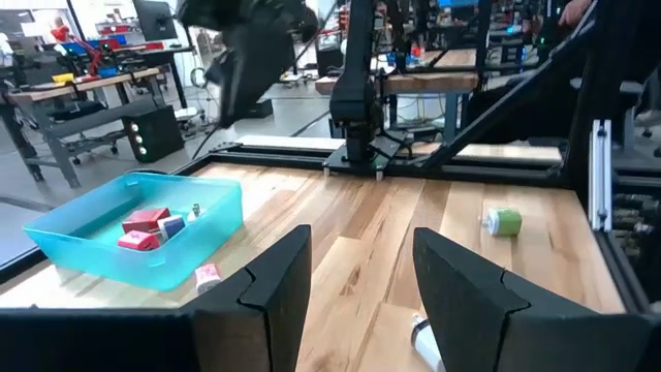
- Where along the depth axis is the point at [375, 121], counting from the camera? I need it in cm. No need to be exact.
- Approx. 62 cm
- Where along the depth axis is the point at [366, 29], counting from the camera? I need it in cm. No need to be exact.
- Approx. 58 cm
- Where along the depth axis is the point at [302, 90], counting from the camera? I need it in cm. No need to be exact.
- Approx. 523 cm
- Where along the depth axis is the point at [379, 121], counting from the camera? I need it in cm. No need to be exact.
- Approx. 63 cm
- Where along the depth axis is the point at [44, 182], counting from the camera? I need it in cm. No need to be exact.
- Approx. 311 cm
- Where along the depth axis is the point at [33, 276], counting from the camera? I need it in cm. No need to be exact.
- Approx. 47 cm
